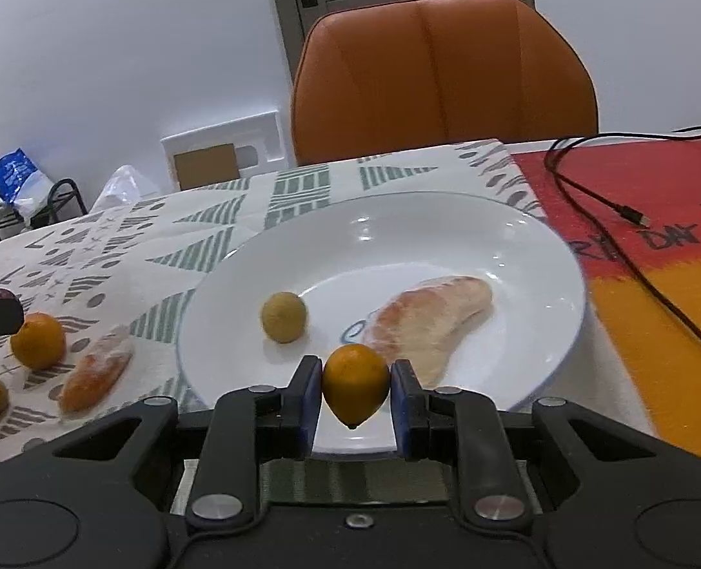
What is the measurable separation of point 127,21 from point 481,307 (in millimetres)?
1728

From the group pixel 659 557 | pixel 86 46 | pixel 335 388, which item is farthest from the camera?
pixel 86 46

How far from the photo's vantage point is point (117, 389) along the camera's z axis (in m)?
0.258

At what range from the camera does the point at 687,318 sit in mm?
215

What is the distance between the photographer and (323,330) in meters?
0.267

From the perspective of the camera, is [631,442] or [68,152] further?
[68,152]

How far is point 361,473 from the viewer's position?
19.2 cm

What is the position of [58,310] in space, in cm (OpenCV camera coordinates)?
(-23.5, 2.5, 33.8)

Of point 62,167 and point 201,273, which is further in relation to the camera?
point 62,167

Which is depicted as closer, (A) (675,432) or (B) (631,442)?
(B) (631,442)

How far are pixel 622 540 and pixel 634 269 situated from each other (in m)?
0.263

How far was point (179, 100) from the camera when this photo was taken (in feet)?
5.173

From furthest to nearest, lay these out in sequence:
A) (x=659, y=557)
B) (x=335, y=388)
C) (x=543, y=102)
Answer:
(x=543, y=102), (x=335, y=388), (x=659, y=557)

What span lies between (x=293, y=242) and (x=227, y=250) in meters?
0.085

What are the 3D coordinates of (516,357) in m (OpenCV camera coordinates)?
(0.075, 0.034, 0.207)

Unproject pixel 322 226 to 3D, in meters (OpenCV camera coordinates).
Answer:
(-0.018, -0.038, 0.313)

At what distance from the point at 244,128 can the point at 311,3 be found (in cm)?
50.0

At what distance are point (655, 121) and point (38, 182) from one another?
6.889ft

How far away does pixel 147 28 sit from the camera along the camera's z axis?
4.675ft

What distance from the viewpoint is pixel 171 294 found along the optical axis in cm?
32.4

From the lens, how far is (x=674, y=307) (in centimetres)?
22.5

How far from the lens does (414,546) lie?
52mm

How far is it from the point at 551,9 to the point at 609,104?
1.424 ft
